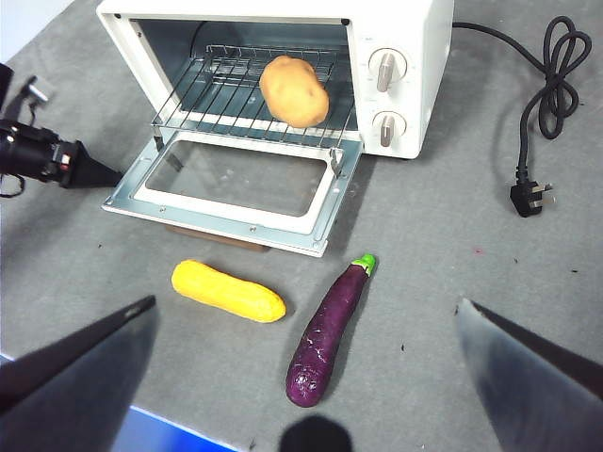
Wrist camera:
How long is the dark purple vegetable please?
A. 0.147 m
B. 0.073 m
=> A
Please compare the dark purple vegetable and the potato located at [294, 93] and say which is nearer to the camera.
A. the dark purple vegetable
B. the potato
=> A
I need the width of the potato located at [294, 93].
A. 0.027 m
B. 0.060 m
C. 0.040 m
D. 0.018 m
=> B
Determine the physical width of the dark purple vegetable.
A. 0.051 m
B. 0.020 m
C. 0.032 m
D. 0.082 m
=> C
